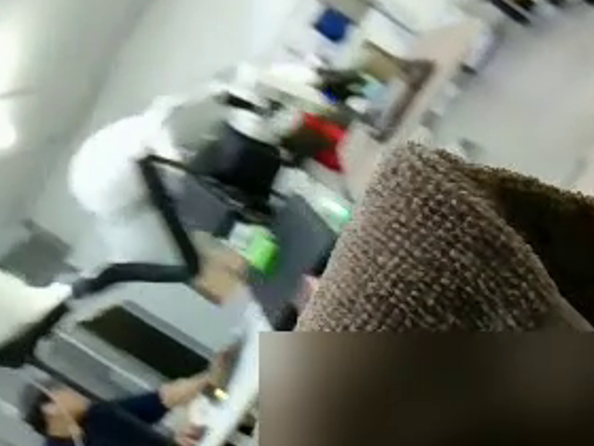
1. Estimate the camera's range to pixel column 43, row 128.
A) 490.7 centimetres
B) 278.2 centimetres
A
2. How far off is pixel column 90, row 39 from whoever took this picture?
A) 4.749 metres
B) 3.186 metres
A
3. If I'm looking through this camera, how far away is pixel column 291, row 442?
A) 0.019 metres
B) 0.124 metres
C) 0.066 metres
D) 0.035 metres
B
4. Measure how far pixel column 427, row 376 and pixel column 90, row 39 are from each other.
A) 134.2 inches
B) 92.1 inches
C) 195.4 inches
C
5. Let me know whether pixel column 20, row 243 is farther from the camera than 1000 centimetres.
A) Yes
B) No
B
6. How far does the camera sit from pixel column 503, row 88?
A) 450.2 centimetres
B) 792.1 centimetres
A
